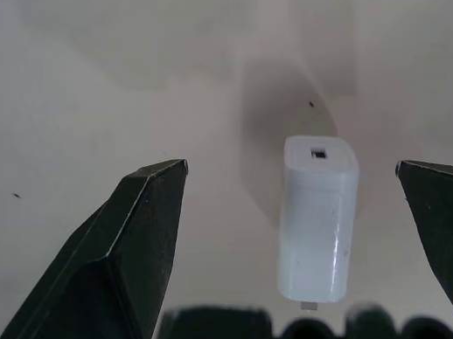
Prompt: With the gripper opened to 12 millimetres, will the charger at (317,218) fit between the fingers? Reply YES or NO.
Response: NO

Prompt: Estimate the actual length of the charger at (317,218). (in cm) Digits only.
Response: 5.8

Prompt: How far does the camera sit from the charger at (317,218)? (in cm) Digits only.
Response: 10.8

